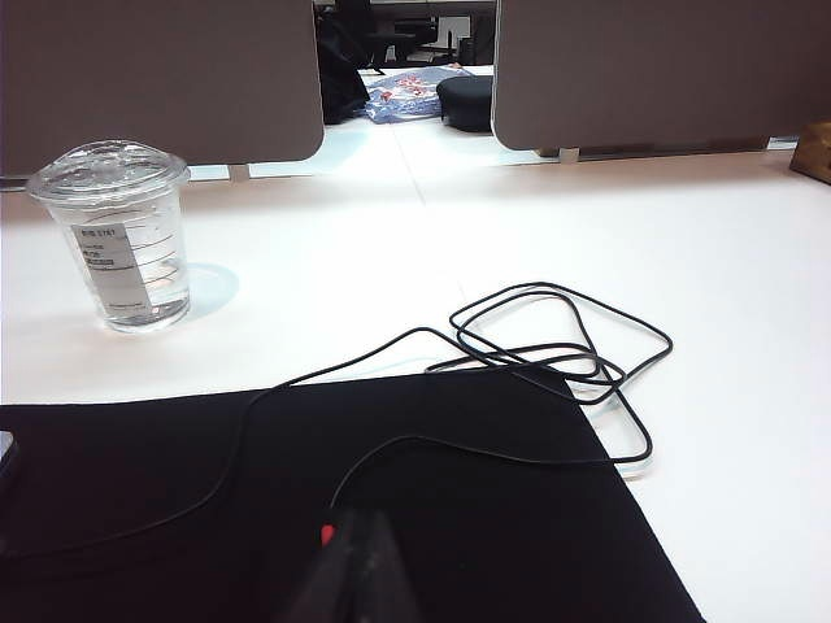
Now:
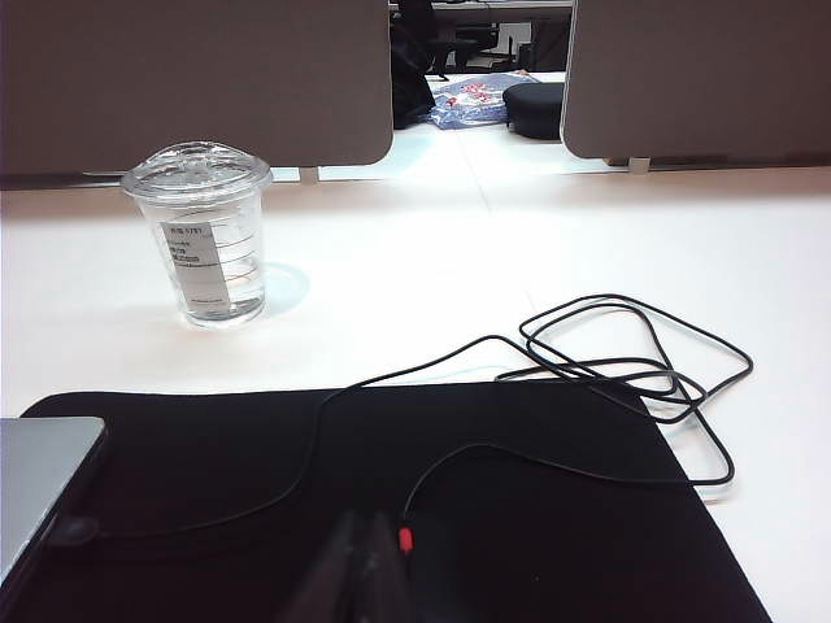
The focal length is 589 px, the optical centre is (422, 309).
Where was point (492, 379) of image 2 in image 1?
[422, 371]
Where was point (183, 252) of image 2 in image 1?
[97, 255]
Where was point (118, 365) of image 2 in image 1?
[33, 376]
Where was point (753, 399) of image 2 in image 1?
[672, 377]
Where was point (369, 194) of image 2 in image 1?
[303, 190]
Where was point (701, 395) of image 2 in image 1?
[621, 376]
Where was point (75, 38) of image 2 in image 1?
out of view
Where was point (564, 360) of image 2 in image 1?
[493, 348]
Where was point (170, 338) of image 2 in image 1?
[89, 345]
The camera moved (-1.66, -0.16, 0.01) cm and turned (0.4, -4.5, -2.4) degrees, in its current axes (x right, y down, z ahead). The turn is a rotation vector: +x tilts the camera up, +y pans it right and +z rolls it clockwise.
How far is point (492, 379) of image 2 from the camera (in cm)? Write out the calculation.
Same point in image 1: (422, 371)
Lens distortion: small
With the camera's turn undone = (422, 371) rotated by (-0.4, 4.5, 2.4) degrees = (466, 376)
Disparity in x = 466 - 492 = -26 px
Pixels from centre = 466 - 422 = 44 px
Depth = (focal length * move right - pixels from centre * move ahead) / disparity = (589 * (-1.66) - 44 * 0.01) / (-26) = (-977.74 - 0.44) / (-26) = -978.18 / (-26) = 37.6 cm
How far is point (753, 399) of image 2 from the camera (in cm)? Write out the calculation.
Same point in image 1: (672, 377)
Lens distortion: small
With the camera's turn undone = (672, 377) rotated by (-0.4, 4.5, 2.4) degrees = (726, 396)
Disparity in x = 726 - 753 = -27 px
Pixels from centre = 726 - 422 = 304 px
Depth = (focal length * move right - pixels from centre * move ahead) / disparity = (589 * (-1.66) - 304 * 0.01) / (-27) = (-977.74 - 3.04) / (-27) = -980.78 / (-27) = 36.3 cm
